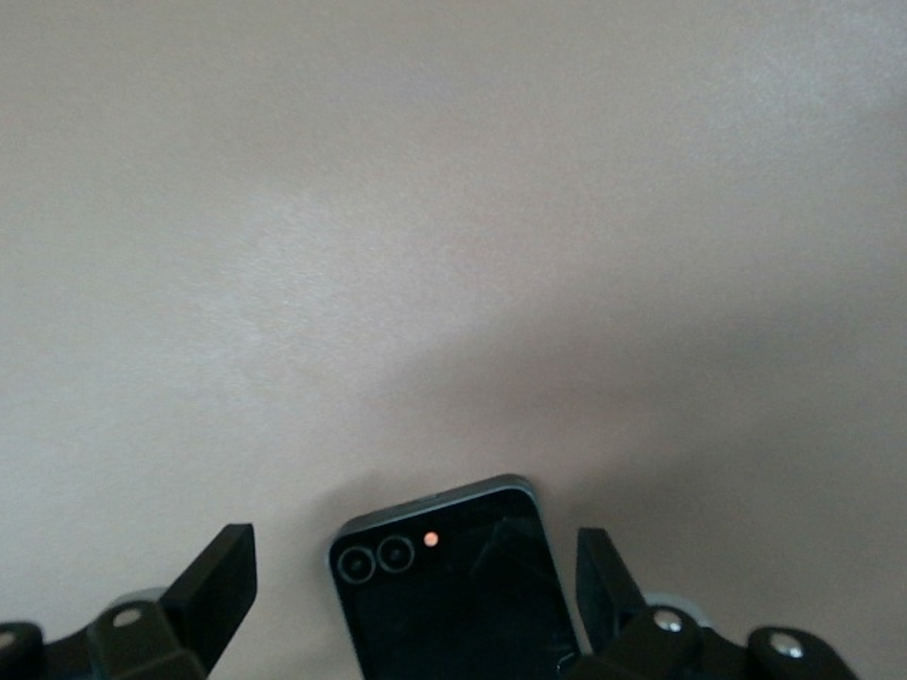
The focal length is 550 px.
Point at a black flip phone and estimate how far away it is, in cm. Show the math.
Position in the image: (445, 577)
Edge pixels: (349, 628), (554, 569)
Size in the image = √((554 - 349)² + (628 - 569)²) = 213 px
True size ≈ 7.1 cm
Distance from the camera = focal length · true size / size in the image = 550 · 7.1 / 213 = 18.3 cm
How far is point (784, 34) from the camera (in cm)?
18.6
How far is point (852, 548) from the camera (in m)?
0.186
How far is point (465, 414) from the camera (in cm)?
19.1
